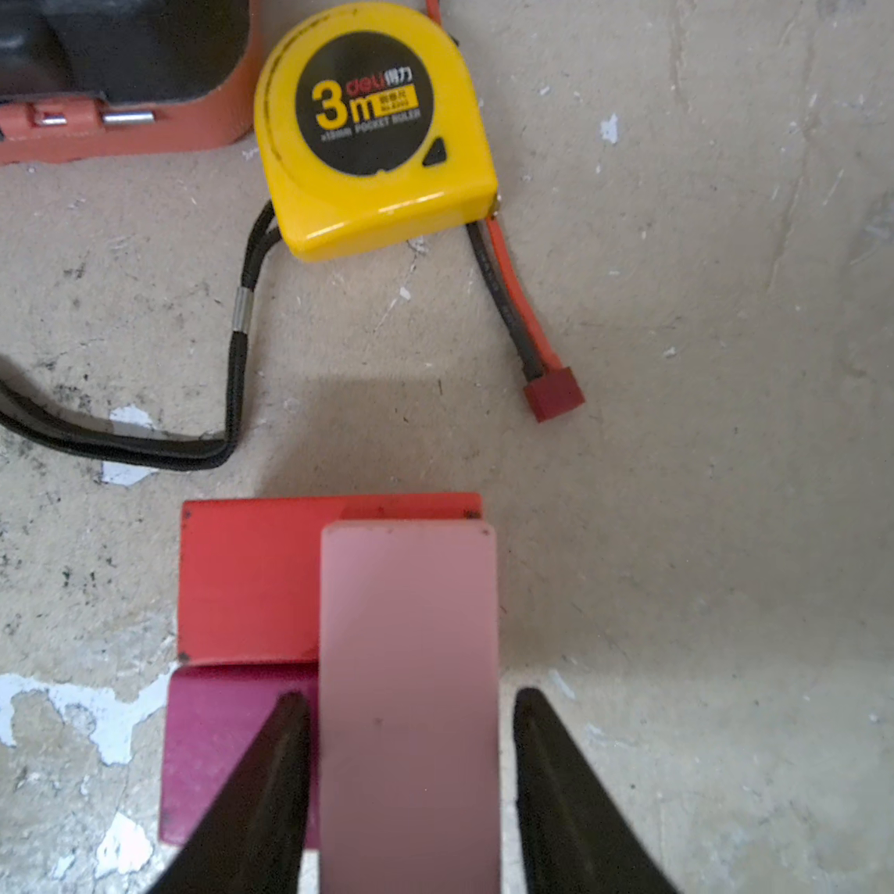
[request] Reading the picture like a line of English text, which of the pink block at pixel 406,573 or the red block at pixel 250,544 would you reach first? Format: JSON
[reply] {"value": "the red block"}
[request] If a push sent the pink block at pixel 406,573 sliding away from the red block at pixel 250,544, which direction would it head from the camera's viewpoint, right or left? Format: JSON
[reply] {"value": "right"}
